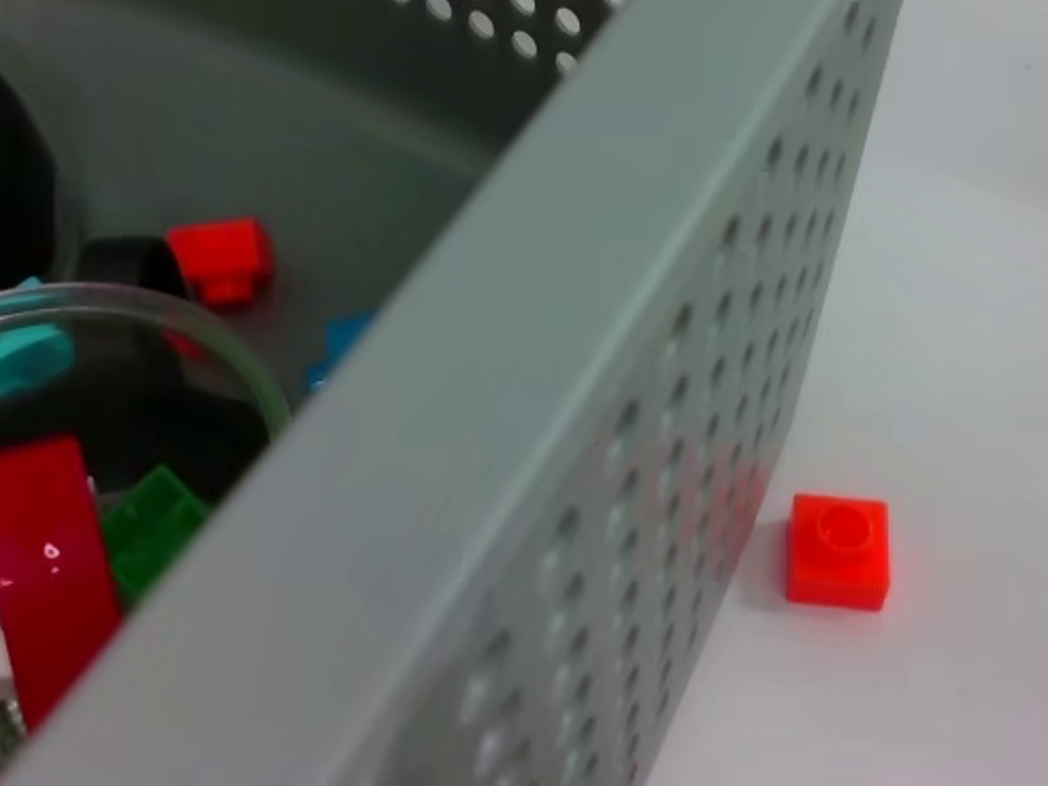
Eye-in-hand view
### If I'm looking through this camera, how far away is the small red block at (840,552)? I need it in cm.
21.3 cm

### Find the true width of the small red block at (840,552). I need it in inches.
0.7 in

